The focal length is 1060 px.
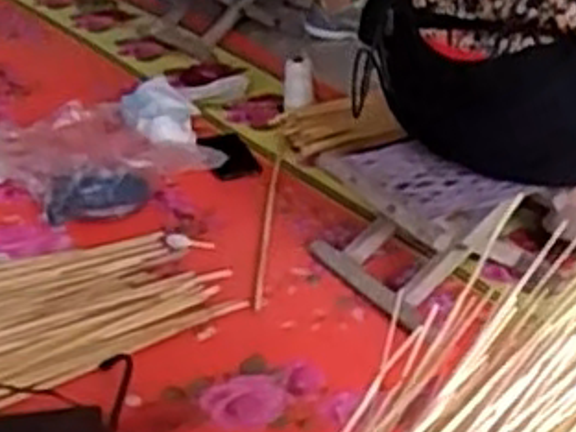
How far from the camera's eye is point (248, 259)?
5.082 feet

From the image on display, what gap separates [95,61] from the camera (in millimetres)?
2286

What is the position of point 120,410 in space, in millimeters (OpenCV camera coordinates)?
(-194, 227, 1261)

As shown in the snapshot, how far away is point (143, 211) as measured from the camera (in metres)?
1.652

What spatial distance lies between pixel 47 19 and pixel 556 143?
1.523 metres

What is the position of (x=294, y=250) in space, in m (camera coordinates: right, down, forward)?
(0.010, 0.049, 1.555)

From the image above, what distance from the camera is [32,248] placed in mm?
1587

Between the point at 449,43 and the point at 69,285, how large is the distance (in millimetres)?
617

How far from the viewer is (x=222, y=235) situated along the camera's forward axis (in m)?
1.608

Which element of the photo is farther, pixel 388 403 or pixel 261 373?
pixel 261 373

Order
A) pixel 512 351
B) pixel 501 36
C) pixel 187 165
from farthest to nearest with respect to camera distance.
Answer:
1. pixel 187 165
2. pixel 501 36
3. pixel 512 351

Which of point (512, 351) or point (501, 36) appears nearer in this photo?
point (512, 351)

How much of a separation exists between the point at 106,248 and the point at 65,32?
40.32 inches

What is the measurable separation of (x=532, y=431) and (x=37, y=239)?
1087 millimetres

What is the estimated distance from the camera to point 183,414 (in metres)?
1.257

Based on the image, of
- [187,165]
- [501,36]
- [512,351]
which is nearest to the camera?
[512,351]

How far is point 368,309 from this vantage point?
1.448 m

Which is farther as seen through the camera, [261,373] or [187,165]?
[187,165]

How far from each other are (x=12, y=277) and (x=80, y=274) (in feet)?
0.311

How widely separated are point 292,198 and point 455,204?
1.286ft

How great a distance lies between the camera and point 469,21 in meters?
1.347

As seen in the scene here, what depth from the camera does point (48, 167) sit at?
5.664 feet

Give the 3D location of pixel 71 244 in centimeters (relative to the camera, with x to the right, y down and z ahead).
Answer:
(-31.9, 4.2, 158.6)
